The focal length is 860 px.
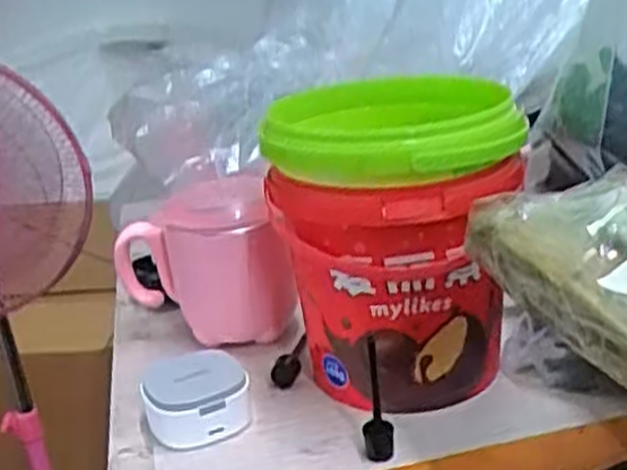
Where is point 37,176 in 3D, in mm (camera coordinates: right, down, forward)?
(-328, -69, 1039)

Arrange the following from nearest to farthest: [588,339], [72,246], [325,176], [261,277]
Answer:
[588,339]
[325,176]
[261,277]
[72,246]

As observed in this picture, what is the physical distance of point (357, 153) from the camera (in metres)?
0.399

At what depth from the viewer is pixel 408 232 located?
40.5cm

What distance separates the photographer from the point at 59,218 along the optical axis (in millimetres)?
1089

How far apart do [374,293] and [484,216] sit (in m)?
0.101

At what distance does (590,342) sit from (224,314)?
1.253 feet

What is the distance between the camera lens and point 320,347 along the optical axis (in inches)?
18.86

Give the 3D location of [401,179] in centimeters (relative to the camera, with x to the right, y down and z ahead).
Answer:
(4.0, -2.6, 39.5)

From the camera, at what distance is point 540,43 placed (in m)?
0.546

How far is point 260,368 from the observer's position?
50.8cm

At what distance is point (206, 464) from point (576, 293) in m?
0.237

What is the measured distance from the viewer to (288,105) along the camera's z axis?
1.533ft

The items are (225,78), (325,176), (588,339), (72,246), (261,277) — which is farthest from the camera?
(72,246)

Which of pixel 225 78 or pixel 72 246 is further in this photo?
pixel 72 246

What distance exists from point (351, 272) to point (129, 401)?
14.9 centimetres

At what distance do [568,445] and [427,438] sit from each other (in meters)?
0.067

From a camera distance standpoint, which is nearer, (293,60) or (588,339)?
(588,339)

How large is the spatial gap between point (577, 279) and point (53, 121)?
749 millimetres

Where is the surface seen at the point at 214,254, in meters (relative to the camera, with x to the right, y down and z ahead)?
(-0.061, 0.012, 0.530)

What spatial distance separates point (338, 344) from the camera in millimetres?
449

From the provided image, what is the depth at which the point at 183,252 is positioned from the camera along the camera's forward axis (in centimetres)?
54.0

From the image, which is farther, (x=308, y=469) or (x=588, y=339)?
(x=308, y=469)
